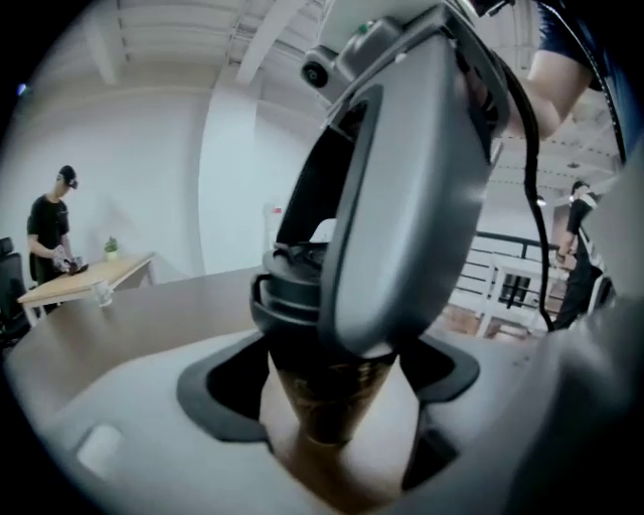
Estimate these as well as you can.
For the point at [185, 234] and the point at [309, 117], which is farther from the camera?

The point at [309, 117]

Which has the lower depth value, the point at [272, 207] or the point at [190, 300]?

The point at [190, 300]

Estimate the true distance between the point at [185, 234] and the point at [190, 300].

1.35m

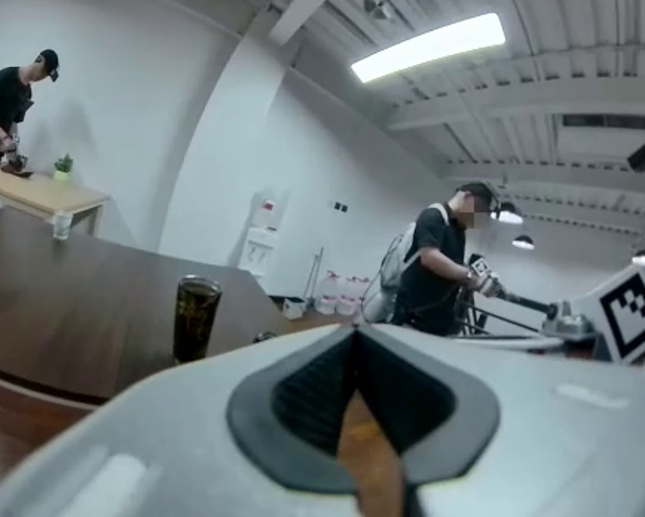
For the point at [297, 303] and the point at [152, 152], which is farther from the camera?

The point at [297, 303]

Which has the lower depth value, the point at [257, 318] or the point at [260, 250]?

The point at [257, 318]

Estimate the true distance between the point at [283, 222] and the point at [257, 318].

1.73m

